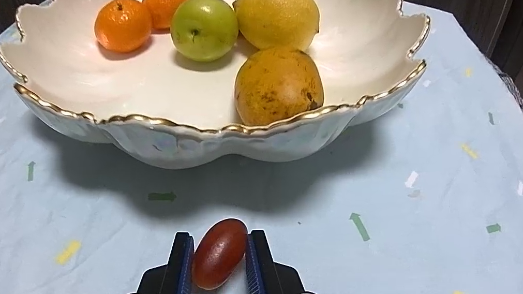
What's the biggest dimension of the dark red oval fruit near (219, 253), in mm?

32 millimetres

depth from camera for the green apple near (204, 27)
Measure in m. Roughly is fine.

0.20 metres

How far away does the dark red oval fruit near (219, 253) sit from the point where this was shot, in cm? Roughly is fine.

12 centimetres

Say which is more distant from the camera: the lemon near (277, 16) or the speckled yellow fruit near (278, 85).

the lemon

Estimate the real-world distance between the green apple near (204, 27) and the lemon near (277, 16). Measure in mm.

49 millimetres

